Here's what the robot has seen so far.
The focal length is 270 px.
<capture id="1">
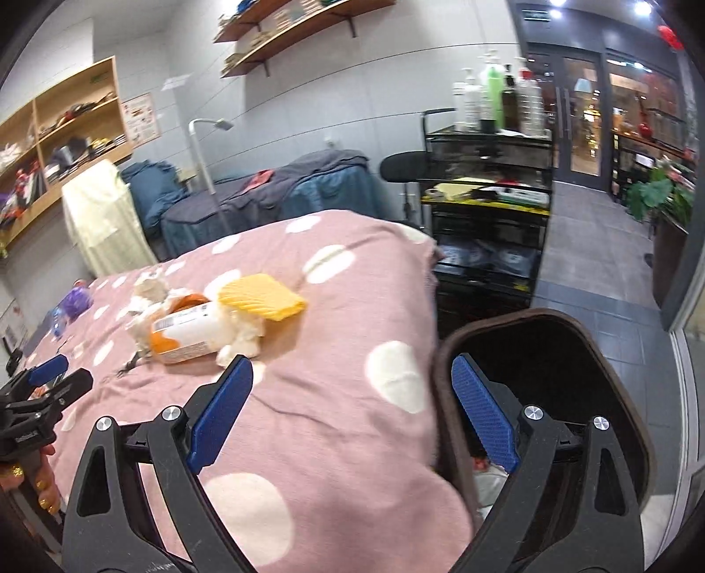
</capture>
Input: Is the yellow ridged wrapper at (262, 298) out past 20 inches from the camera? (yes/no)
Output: No
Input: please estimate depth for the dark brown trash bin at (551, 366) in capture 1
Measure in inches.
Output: 11.5 inches
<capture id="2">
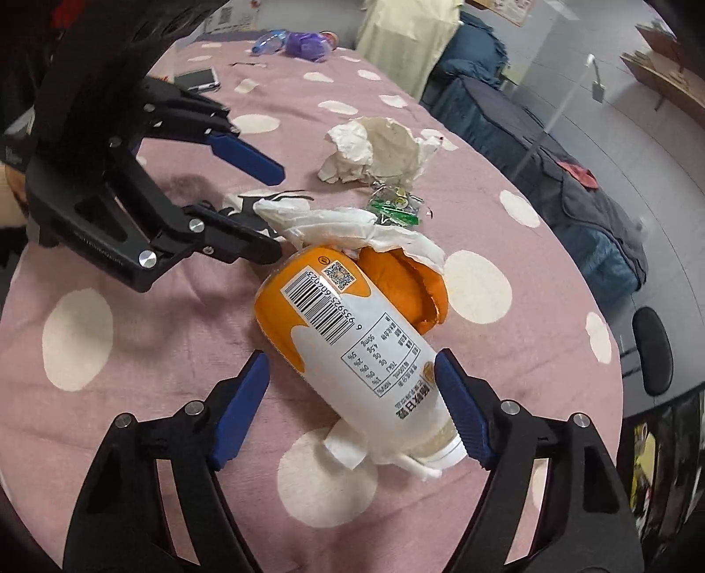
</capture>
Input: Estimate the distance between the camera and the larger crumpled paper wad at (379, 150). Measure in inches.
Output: 8.7 inches
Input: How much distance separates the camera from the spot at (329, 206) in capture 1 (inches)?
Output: 39.8 inches
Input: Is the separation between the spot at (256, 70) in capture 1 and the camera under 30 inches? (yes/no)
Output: No
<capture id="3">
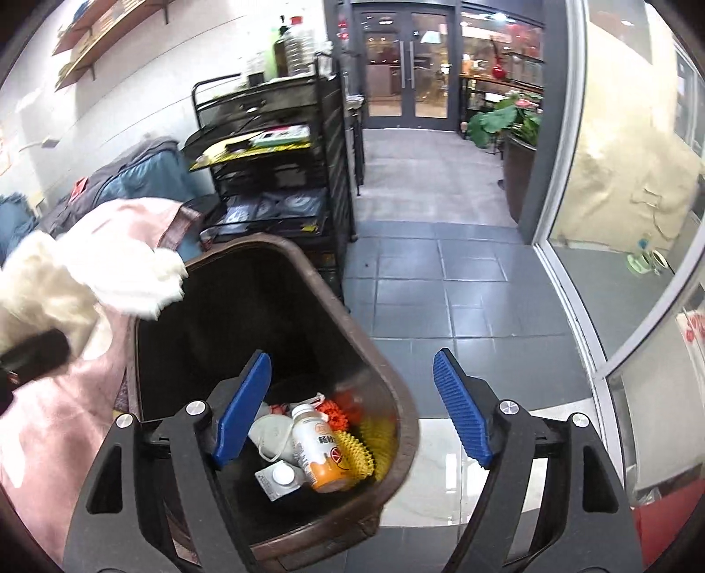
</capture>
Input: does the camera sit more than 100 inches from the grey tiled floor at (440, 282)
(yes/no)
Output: No
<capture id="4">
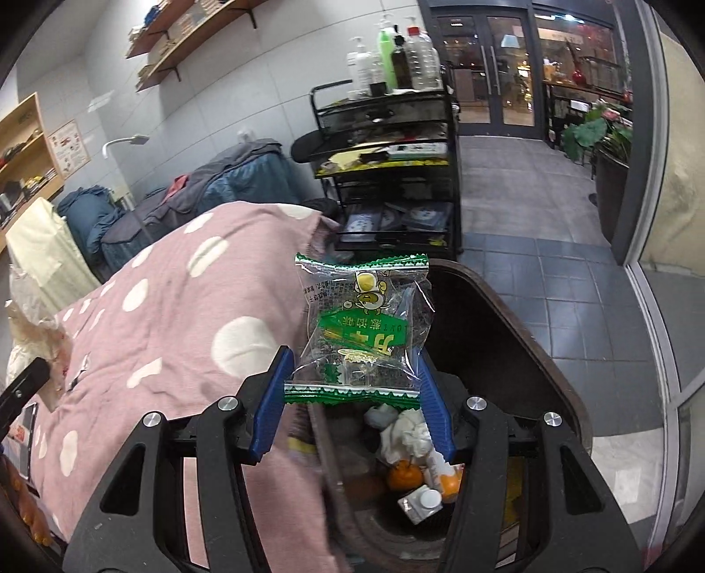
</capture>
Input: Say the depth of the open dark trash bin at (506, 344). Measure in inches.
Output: 9.4 inches
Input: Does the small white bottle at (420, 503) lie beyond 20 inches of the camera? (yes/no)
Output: No
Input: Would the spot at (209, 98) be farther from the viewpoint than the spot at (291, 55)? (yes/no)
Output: Yes
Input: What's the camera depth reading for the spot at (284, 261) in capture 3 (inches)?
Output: 11.3 inches
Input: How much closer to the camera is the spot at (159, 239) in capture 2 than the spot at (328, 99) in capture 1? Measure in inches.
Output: 43.6 inches
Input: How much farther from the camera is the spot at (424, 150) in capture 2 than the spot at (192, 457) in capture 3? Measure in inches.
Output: 6.0 inches
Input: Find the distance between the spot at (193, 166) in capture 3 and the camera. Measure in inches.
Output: 20.8 inches
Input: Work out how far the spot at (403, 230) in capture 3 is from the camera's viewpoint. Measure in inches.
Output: 56.3 inches
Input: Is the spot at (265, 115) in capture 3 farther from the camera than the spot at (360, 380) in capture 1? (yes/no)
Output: Yes
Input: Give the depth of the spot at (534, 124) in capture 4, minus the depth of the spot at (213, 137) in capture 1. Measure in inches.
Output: 31.1 inches
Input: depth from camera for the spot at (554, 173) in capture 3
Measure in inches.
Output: 36.3 inches
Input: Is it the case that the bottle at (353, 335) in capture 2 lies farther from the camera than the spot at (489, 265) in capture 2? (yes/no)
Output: No
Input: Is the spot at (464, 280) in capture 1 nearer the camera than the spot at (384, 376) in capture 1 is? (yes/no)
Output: No
